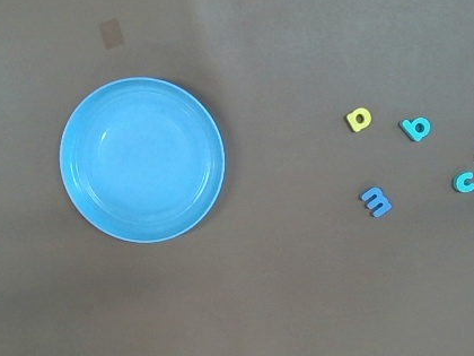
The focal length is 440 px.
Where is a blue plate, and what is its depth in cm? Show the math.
Location: (142, 148)
Endpoints: (60, 159), (224, 159)
Size in pixels = 224 - 60 = 164 px
Physical size ~ 19.7 cm
Distance = focal length * physical size / size in pixels = 440 * 19.7 / 164 = 52.9 cm
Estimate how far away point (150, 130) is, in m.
0.530
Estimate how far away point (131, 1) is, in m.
0.499
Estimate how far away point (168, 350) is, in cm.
61.0
